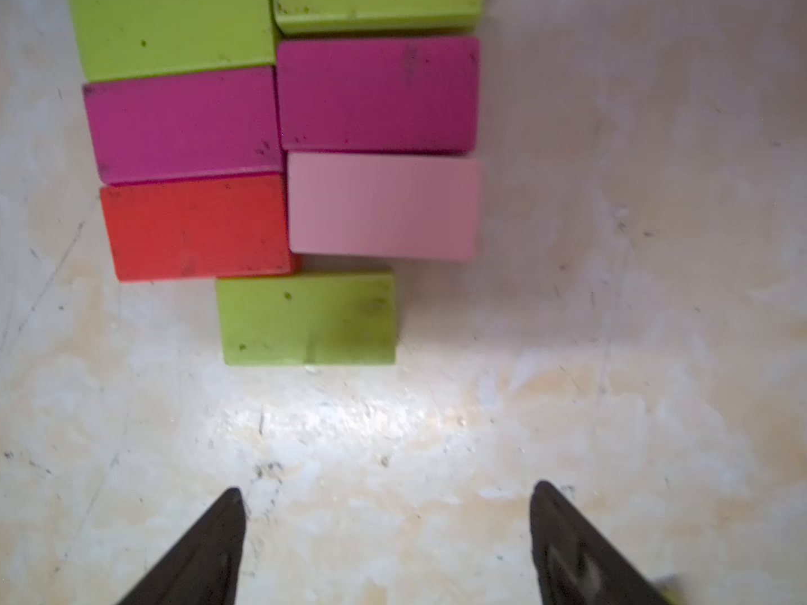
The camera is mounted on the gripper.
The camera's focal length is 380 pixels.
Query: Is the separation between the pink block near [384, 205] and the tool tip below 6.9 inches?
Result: yes
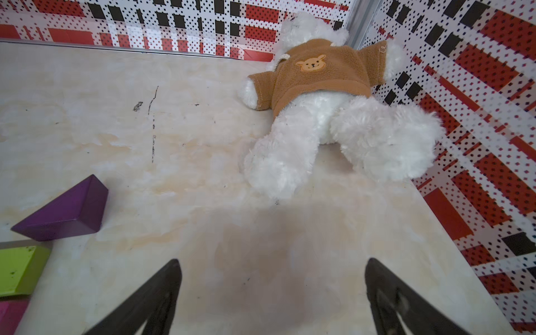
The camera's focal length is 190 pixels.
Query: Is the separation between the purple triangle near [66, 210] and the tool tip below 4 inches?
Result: no
